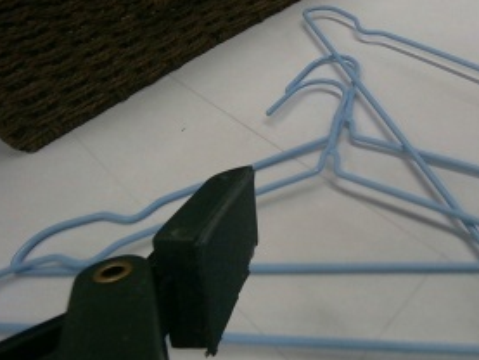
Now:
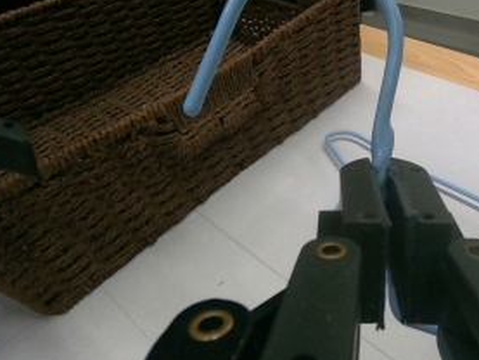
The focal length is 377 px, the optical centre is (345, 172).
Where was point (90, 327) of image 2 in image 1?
[57, 162]
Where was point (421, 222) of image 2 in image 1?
on the gripper
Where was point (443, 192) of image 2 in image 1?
[416, 58]
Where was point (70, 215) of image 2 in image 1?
[30, 40]
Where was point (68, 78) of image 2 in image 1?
out of view
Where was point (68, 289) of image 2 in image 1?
[36, 126]
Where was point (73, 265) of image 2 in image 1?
[39, 100]
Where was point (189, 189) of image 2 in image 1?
[161, 49]
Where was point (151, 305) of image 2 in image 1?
[115, 146]
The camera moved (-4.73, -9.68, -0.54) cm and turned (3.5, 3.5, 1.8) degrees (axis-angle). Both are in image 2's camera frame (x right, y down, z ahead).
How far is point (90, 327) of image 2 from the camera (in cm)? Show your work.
In image 1: (57, 162)
Lens distortion: small
Without the rotation = (57, 162) rotated by (-3.5, -3.5, -1.8) degrees = (19, 195)
Shift in y = 195 - 327 = -132 px
Pixels from centre = 195 - 172 = 23 px
Depth = (focal length × move down - pixels from centre × move ahead) / shift = (377 × (-9.68) - 23 × (-0.54)) / (-132) = (-3649.36 - (-12.42)) / (-132) = -3636.94 / (-132) = 27.6 cm
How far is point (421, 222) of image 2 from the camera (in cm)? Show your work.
In image 1: it moves with the camera, so can't triangulate
Depth by eye ≈ 7.6 cm
